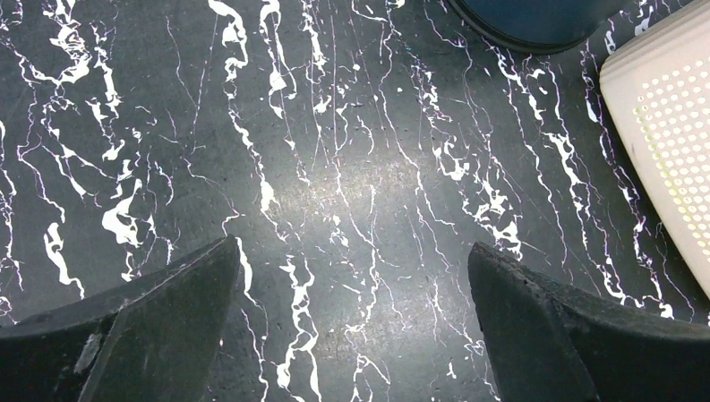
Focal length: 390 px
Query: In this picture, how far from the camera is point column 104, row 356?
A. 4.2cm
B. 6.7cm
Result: B
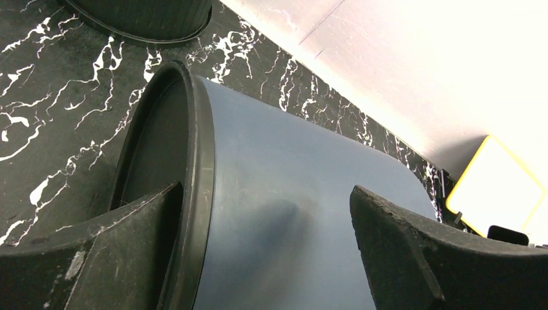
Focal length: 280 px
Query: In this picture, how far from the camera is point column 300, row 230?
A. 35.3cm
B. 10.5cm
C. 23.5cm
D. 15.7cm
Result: D
